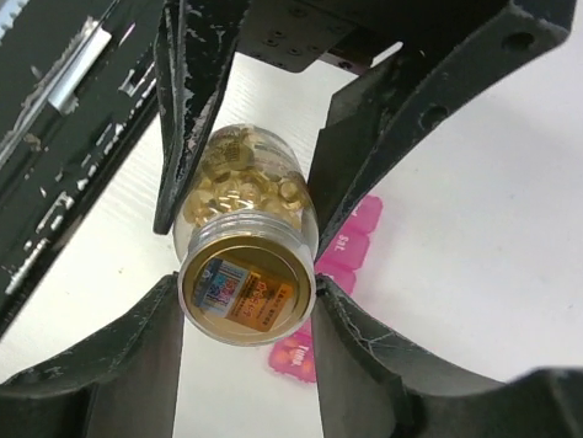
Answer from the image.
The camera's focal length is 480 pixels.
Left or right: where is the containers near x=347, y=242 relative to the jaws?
Right
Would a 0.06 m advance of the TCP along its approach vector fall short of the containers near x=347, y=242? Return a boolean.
True
